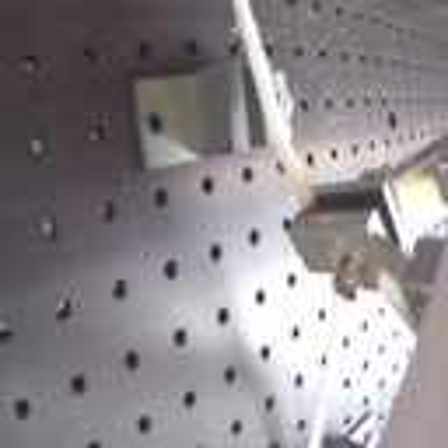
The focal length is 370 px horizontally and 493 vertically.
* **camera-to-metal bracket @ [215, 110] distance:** 15.1 cm
